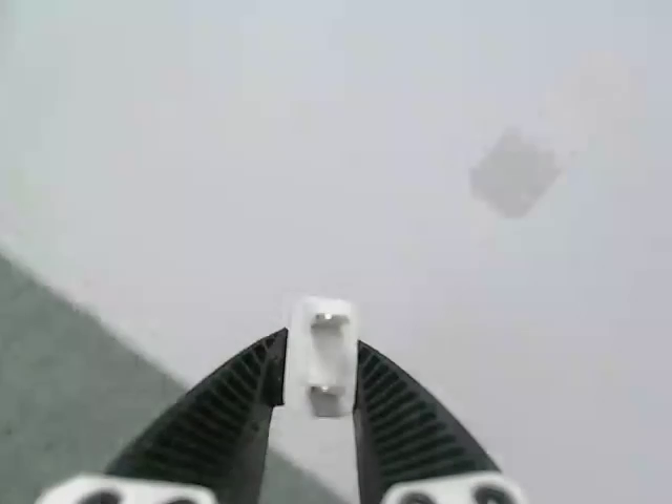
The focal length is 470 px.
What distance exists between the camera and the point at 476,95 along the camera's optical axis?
17.81 inches

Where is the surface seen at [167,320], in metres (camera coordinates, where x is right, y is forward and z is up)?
(-0.183, 0.490, -0.070)

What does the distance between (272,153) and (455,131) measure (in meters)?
0.178

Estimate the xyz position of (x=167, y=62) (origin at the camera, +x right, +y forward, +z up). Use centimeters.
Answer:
(-17.5, 47.0, 18.8)

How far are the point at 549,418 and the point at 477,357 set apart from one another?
0.093 metres

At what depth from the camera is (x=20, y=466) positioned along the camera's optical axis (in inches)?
13.86

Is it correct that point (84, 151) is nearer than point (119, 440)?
No

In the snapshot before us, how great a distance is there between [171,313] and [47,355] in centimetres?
11.4

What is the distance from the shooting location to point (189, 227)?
1.587 ft

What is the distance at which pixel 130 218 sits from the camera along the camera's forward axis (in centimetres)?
49.0

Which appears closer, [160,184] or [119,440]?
[119,440]

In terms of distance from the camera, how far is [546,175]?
460mm

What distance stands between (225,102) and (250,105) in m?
0.026

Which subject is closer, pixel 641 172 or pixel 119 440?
pixel 119 440

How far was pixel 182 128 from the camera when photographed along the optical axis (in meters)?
0.478

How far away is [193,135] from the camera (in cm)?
47.6

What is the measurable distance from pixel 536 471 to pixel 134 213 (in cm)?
48.1

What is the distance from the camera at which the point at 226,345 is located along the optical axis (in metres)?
0.489

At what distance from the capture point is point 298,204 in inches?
18.32

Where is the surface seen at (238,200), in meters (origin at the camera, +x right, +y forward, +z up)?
(-0.106, 0.474, 0.053)

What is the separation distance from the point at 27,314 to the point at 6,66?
0.860 ft
